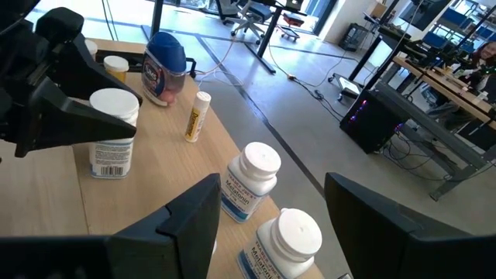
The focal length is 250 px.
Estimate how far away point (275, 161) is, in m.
0.243
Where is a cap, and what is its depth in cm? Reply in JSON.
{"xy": [116, 64], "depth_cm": 30.0}
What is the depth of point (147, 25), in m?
2.773
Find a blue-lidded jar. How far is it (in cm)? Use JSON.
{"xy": [164, 62], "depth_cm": 32.4}
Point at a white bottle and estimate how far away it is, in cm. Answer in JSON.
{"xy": [249, 179], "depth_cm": 24.2}
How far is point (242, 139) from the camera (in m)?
1.975
